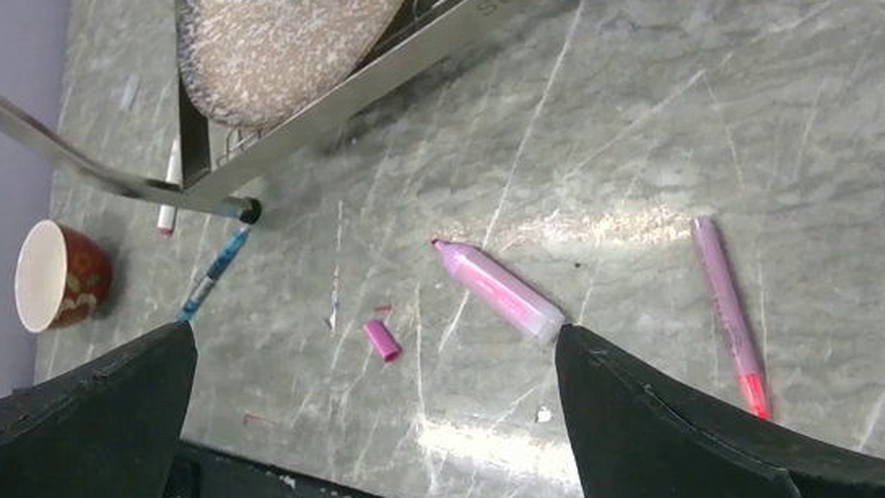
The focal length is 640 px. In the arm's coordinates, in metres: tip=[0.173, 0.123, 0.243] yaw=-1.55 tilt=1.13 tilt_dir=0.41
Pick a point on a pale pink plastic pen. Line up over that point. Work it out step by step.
Pale pink plastic pen: at (467, 264)
Going straight down, the gripper lands at: (674, 338)
Offset right in the image ≈ -0.117 m
Offset up in the image ≈ 0.045 m
Image right, in the arm's axes = (cos(yaw), sin(yaw)) = (cos(-1.55), sin(-1.55)) = (0.021, -1.000)
Image up, in the arm's axes = (-sin(yaw), cos(yaw)) = (1.000, 0.021)
Move = offset right * image right + offset up * image up = -0.117 * (0.021, -1.000) + 0.045 * (1.000, 0.021) = (0.043, 0.118) m
Target = tip + move = (0.173, 0.123) + (0.043, 0.118) = (0.216, 0.241) m
Length of the move = sqrt(0.043^2 + 0.118^2) = 0.126 m
Lined up already (within 0.02 m)? 0.126 >= 0.02, so no
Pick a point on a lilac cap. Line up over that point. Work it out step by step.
Lilac cap: at (388, 347)
Going straight down, the gripper lands at: (674, 338)
Offset right in the image ≈ -0.184 m
Offset up in the image ≈ -0.006 m
Image right, in the arm's axes = (cos(yaw), sin(yaw)) = (cos(-1.55), sin(-1.55)) = (0.021, -1.000)
Image up, in the arm's axes = (-sin(yaw), cos(yaw)) = (1.000, 0.021)
Move = offset right * image right + offset up * image up = -0.184 * (0.021, -1.000) + (-0.006) * (1.000, 0.021) = (-0.010, 0.184) m
Target = tip + move = (0.173, 0.123) + (-0.010, 0.184) = (0.163, 0.307) m
Length of the move = sqrt((-0.010)^2 + 0.184^2) = 0.184 m
Lined up already (within 0.02 m)? 0.184 >= 0.02, so no
